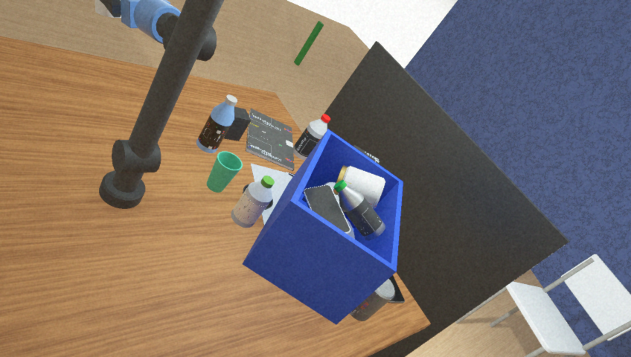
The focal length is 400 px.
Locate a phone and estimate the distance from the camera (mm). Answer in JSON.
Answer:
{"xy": [327, 206], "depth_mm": 953}

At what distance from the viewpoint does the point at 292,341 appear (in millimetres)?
841

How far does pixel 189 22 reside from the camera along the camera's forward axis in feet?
2.032

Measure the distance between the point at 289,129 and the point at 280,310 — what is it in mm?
735

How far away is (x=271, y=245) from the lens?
0.862 m

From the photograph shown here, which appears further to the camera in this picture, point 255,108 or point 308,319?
point 255,108

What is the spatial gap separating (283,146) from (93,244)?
0.702 meters

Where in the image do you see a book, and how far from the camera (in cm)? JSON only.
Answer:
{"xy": [270, 140], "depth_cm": 132.6}

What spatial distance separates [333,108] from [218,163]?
0.983 meters

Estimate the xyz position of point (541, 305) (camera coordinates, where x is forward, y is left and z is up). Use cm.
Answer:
(245.2, -137.0, -77.0)

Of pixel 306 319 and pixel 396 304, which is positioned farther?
pixel 396 304

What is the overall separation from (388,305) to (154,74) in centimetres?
97.2

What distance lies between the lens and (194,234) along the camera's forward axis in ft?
2.937

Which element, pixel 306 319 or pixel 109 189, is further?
pixel 306 319

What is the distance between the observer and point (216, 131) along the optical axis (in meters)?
1.077

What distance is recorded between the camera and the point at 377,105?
168.5 cm

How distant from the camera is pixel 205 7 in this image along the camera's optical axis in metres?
0.605

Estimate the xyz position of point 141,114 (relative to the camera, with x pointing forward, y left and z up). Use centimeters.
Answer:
(72.8, 31.4, 11.5)

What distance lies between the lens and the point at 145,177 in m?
0.934

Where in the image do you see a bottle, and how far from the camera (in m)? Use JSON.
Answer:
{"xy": [310, 137], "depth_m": 1.319}
